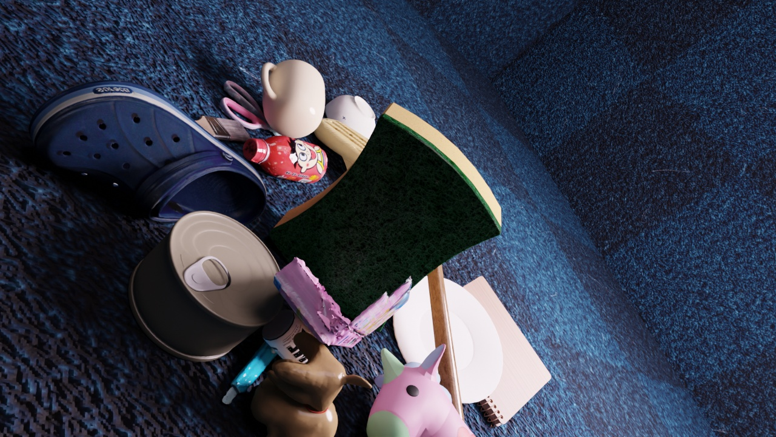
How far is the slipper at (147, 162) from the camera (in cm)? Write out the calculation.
Edge pixels: (52, 99), (261, 214)
Physical size parallel to the image plane ≈ 24.6 cm
Size in the image = √((261 - 52)² + (214 - 99)²) = 239 px
Focal length ≈ 560 px
Distance from the camera = focal length · physical size / size in the image = 560 · 24.6 / 239 = 57.6 cm
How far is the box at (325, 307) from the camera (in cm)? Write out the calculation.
Edge pixels: (274, 276), (407, 299)
Physical size parallel to the image plane ≈ 14.6 cm
Size in the image = √((407 - 274)² + (299 - 276)²) = 135 px
Distance from the camera = focal length · physical size / size in the image = 560 · 14.6 / 135 = 60.6 cm
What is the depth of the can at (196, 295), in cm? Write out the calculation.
Edge pixels: (257, 235), (153, 340)
Physical size parallel to the image plane ≈ 14.3 cm
Size in the image = √((257 - 153)² + (340 - 235)²) = 148 px
Distance from the camera = focal length · physical size / size in the image = 560 · 14.3 / 148 = 54.1 cm
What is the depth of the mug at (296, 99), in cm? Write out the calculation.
Edge pixels: (293, 59), (293, 138)
Physical size parallel to the image plane ≈ 12.4 cm
Size in the image = 138 - 59 = 79 px
Distance from the camera = focal length · physical size / size in the image = 560 · 12.4 / 79 = 87.9 cm
